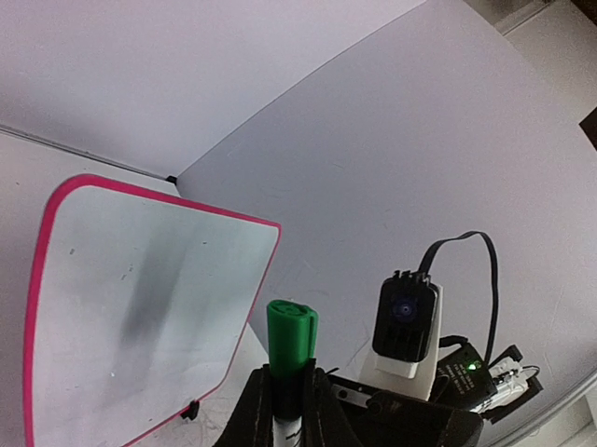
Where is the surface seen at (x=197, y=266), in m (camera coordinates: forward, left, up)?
(0.283, 0.086, -0.045)

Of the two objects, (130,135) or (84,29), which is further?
(130,135)

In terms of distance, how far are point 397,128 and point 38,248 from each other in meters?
0.712

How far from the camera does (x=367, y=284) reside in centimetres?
68.0

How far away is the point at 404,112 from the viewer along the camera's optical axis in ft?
2.253

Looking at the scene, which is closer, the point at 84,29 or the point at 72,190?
the point at 72,190

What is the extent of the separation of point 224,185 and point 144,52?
411mm

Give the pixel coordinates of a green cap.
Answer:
(292, 337)

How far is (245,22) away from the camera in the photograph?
51.7cm

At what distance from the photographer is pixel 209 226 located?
0.911ft

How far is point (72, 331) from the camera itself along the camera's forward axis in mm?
163

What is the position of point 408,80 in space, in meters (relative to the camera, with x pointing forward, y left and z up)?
(0.689, -0.286, 0.335)

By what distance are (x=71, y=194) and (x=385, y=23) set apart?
33.42 inches

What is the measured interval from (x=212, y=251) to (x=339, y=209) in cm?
45.8

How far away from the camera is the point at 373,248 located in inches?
26.93

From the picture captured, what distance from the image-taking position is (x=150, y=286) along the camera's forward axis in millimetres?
227

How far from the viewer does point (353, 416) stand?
0.589 ft

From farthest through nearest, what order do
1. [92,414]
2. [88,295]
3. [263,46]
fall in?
[263,46]
[92,414]
[88,295]
